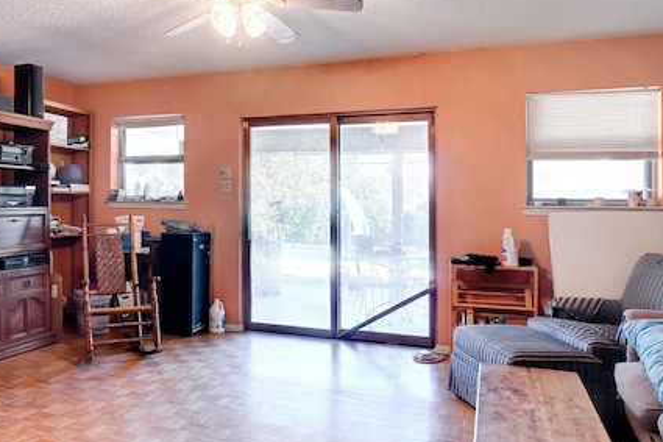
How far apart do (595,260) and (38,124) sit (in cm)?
438

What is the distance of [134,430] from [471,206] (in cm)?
299

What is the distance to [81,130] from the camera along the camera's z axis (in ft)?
17.0

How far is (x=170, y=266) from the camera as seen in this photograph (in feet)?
15.0

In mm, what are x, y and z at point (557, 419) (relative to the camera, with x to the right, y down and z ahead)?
(812, 720, 1980)

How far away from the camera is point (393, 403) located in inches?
123

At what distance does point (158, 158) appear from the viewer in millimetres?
5122

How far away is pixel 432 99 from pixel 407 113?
0.23 metres

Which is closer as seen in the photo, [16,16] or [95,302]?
[16,16]

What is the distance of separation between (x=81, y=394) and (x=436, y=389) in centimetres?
224

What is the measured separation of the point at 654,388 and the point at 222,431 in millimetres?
1938

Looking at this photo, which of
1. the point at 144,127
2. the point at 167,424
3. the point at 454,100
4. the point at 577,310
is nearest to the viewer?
the point at 167,424

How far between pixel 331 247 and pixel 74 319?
264 cm

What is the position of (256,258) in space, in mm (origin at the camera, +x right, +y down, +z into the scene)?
(-726, 357, 4891)

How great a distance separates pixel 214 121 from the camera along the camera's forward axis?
191 inches

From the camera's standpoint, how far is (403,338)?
14.9ft

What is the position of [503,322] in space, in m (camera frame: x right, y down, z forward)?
(1.26, 0.76, 4.02)

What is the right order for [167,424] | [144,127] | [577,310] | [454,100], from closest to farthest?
1. [167,424]
2. [577,310]
3. [454,100]
4. [144,127]

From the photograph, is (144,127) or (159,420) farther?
(144,127)

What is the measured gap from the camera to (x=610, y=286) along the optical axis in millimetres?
3868

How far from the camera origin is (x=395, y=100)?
442cm

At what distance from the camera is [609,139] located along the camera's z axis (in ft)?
13.5

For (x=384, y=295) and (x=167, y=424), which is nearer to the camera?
(x=167, y=424)
